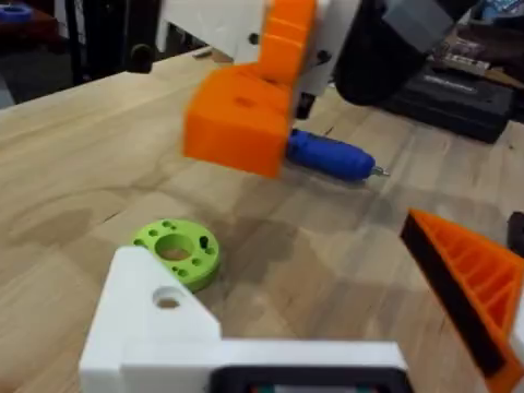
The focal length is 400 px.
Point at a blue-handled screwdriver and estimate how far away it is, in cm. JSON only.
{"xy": [330, 156], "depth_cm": 51.4}
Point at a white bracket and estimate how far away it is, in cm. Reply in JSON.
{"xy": [159, 317], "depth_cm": 8.0}
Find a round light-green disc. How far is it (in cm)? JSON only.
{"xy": [177, 251], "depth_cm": 37.3}
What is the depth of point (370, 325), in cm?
34.3
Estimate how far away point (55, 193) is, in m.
0.438
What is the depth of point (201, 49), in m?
0.894
